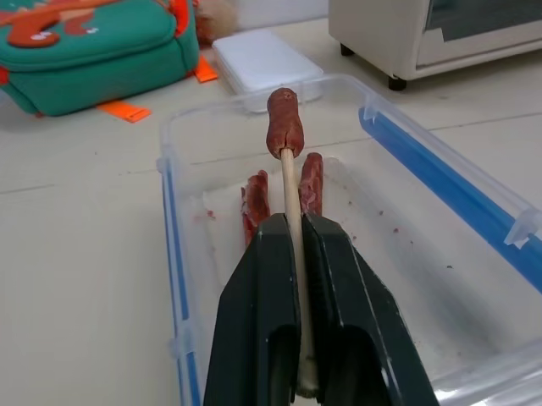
Query: How far back from the lens is the wooden skewer at column 292, row 198? Don't use digits.
Result: ten centimetres
Query: Quick one: depth of point column 208, row 250? Don't use digits.
Result: twenty-one centimetres
Query: Estimate how far point column 354, row 256 lies from the wooden skewer at column 292, row 198 in the physical scene. Don't use digits.
Result: three centimetres
Query: How much is the distance from the dark-red sausage at column 283, row 123 to point column 467, row 320? Don't use digits.
Result: twelve centimetres
Query: Tell me the distance from the viewpoint to point column 307, row 379. Don't use digits.
Result: seven centimetres
Query: Quick one: depth of the dark-red sausage at column 283, row 123? Don't use digits.
Result: thirteen centimetres
